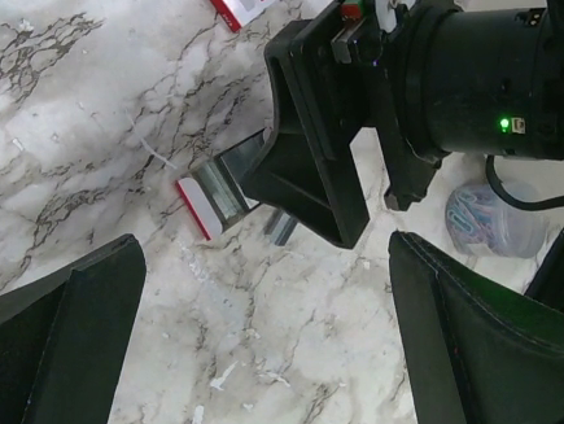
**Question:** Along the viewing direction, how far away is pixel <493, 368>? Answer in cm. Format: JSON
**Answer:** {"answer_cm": 7.8}

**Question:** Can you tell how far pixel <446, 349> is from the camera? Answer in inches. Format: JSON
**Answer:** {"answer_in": 3.9}

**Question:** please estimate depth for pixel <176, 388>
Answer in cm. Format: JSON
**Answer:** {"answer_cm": 28.4}

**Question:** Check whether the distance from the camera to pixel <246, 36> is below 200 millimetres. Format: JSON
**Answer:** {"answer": false}

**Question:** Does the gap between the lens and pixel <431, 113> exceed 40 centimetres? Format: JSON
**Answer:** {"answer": false}

